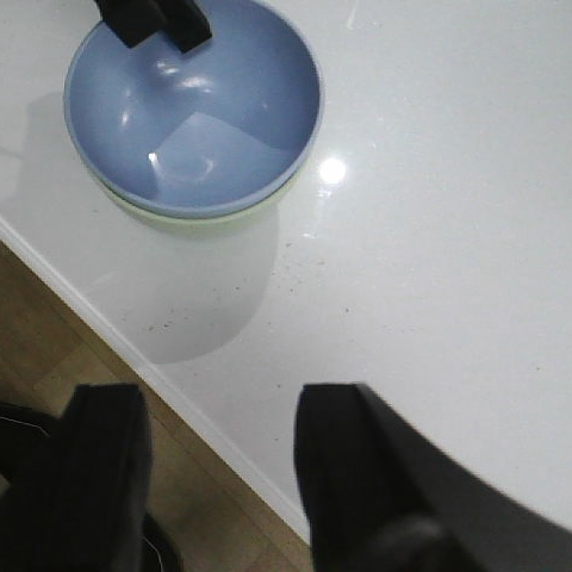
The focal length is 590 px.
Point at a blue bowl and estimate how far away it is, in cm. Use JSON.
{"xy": [196, 134], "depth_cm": 37.0}
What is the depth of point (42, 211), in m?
0.372
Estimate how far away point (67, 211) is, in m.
0.372
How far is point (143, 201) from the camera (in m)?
0.296
